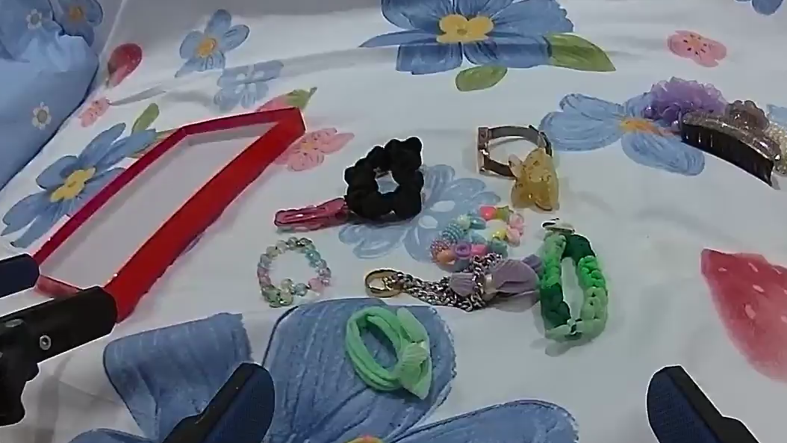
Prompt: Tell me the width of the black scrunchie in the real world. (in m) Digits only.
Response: 0.057

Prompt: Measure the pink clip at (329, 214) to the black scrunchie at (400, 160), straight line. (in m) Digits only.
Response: 0.067

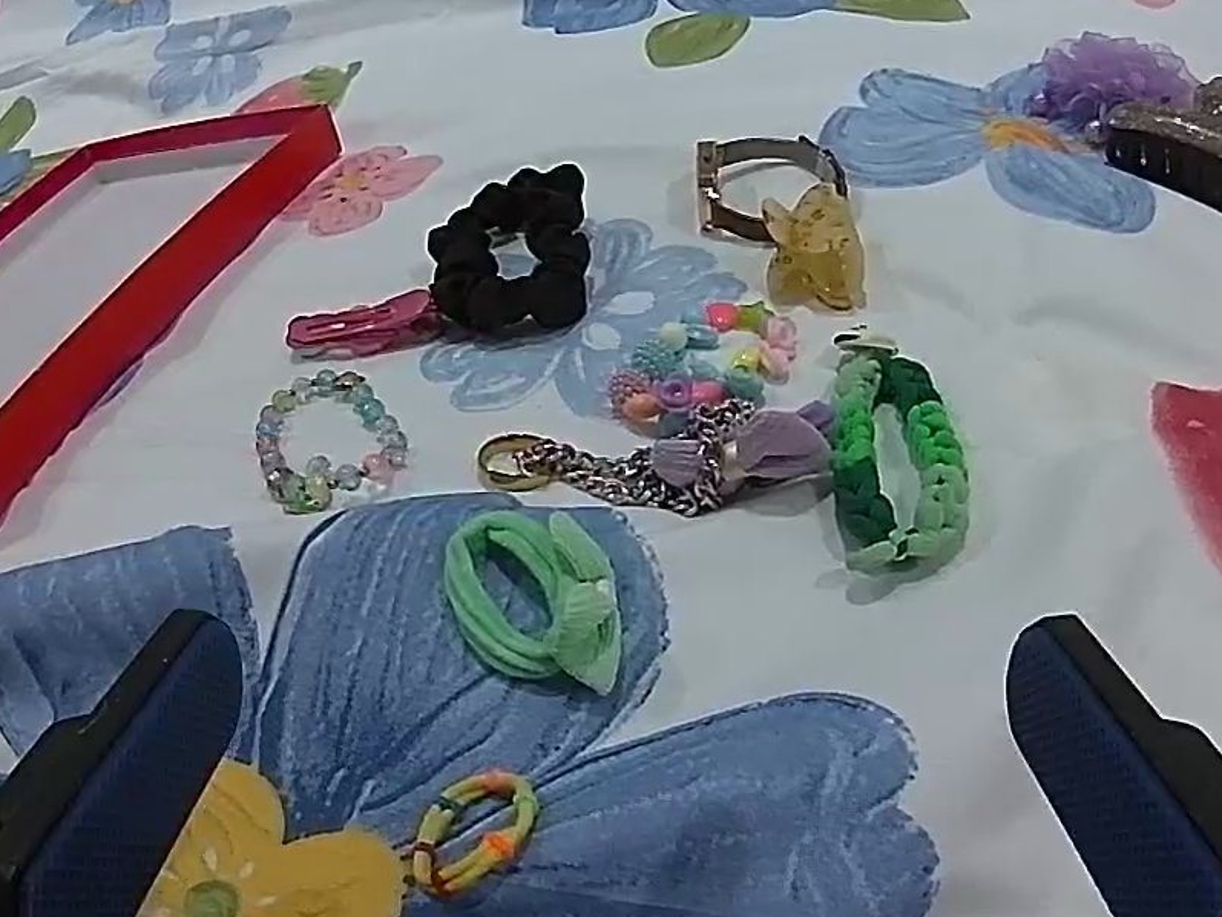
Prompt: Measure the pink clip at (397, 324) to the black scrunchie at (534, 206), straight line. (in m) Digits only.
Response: 0.068

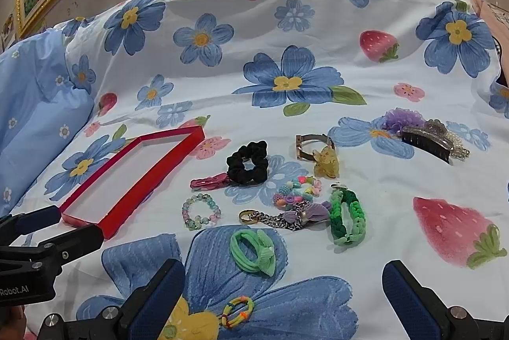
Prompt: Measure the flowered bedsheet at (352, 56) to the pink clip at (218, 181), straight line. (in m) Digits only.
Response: 0.520

